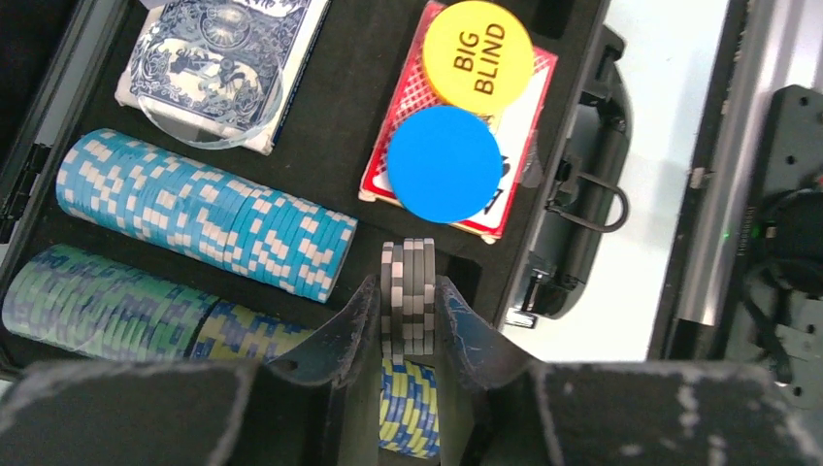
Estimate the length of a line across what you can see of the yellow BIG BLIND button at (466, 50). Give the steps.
True size ≈ 4.9 cm
Edges: (427, 31), (527, 81)
Size in pixels = √((527 - 427)² + (81 - 31)²) = 112 px
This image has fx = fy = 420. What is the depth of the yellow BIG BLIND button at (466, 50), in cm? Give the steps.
Distance = focal length · true size / size in pixels = 420 · 4.9 / 112 = 18.4 cm
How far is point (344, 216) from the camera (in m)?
0.18
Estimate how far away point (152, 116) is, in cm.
16.7
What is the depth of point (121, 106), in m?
0.17
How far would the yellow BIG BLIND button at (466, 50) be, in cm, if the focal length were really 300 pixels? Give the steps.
Distance = focal length · true size / size in pixels = 300 · 4.9 / 112 = 13.1 cm
